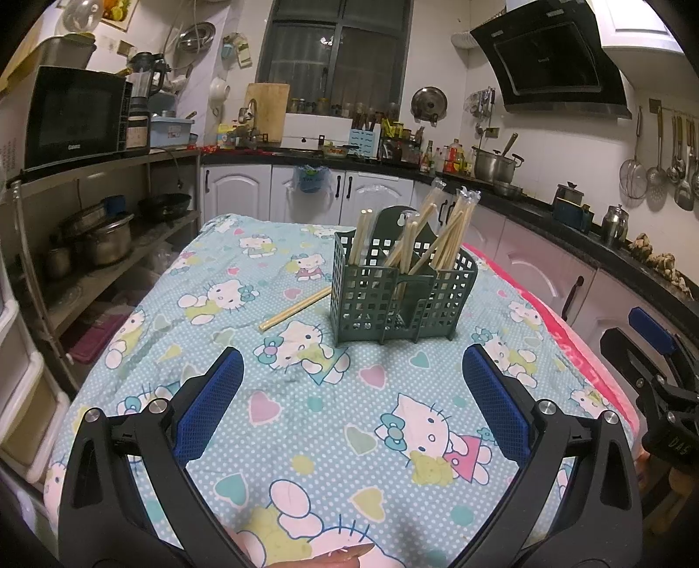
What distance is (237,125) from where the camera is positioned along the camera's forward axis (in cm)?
154.2

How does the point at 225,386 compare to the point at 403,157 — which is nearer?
the point at 225,386

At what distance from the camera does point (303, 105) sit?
1712 mm

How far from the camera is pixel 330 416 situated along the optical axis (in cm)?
23.1

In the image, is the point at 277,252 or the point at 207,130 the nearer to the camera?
the point at 277,252

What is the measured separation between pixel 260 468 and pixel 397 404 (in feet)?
0.487

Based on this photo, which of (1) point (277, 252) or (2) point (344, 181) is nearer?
(1) point (277, 252)

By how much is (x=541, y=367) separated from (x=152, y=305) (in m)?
0.593

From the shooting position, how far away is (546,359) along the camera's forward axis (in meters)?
0.326

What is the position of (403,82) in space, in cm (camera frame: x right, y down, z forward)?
(42.1, -153.2, 167.3)

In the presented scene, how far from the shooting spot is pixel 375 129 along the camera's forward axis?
1.822m

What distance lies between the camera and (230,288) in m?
0.410

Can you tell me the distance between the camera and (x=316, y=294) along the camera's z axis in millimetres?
430

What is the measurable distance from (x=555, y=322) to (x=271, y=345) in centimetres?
53.6

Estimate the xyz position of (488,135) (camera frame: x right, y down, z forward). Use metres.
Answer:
(0.987, -1.014, 1.525)

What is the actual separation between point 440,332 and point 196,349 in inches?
12.69

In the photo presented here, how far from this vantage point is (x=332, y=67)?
5.427ft

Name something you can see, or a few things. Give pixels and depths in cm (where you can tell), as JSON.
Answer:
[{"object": "microwave", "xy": [74, 116]}, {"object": "dark green lattice utensil holder", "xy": [396, 297], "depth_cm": 31.9}, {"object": "cartoon-print tablecloth", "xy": [306, 402], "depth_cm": 24.2}]
